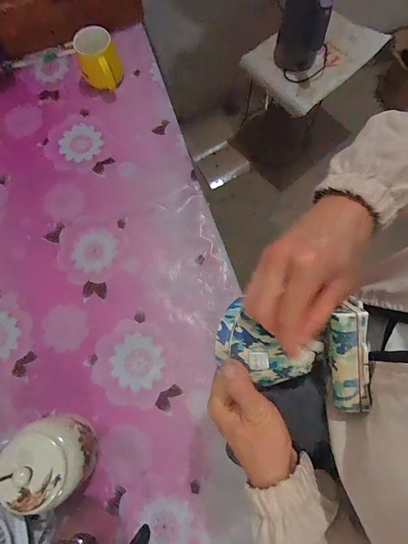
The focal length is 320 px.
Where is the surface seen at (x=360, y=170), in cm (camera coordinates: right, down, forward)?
(13.7, -9.0, 27.9)

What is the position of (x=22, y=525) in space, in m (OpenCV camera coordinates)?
(-0.266, 0.371, 0.465)

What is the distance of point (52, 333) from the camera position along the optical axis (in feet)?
1.962

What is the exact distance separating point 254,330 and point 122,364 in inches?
14.03

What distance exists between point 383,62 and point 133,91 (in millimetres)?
1237

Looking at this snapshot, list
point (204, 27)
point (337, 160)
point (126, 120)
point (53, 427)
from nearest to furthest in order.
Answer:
1. point (337, 160)
2. point (53, 427)
3. point (126, 120)
4. point (204, 27)

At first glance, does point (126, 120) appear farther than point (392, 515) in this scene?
Yes

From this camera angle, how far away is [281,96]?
1195mm

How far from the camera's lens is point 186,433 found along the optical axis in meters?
0.543

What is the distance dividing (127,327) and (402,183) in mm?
482

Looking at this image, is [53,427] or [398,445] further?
[53,427]

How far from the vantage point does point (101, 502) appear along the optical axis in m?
0.506

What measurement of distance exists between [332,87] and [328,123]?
50.3cm

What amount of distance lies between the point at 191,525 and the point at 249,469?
0.314m

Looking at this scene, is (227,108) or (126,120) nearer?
(126,120)

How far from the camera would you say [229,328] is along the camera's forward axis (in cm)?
29.7

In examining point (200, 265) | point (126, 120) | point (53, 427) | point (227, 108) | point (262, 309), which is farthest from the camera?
point (227, 108)

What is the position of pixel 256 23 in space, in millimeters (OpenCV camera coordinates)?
(204, -970, 1238)

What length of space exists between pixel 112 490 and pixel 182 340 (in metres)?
0.262

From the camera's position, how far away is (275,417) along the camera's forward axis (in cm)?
29.2

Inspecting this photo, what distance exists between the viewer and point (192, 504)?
512 mm

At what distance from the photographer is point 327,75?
45.82 inches

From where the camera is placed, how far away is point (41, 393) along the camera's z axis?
563 millimetres
